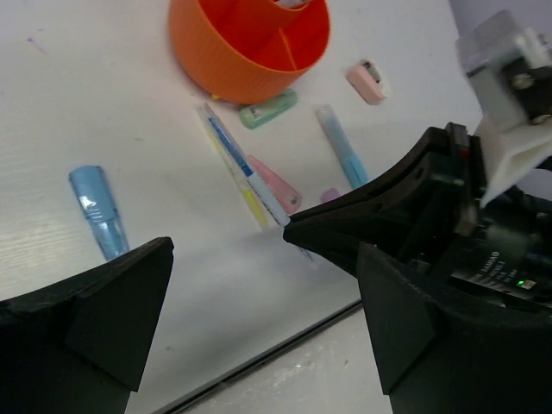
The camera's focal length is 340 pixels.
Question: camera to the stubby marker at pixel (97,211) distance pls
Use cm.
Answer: 27.9 cm.

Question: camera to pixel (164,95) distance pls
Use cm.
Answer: 33.7 cm.

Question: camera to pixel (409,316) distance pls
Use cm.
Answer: 9.0 cm.

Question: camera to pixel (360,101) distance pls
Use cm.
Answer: 48.8 cm.

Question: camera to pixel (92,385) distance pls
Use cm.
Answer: 8.7 cm.

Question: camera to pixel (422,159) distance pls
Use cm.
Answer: 18.6 cm.

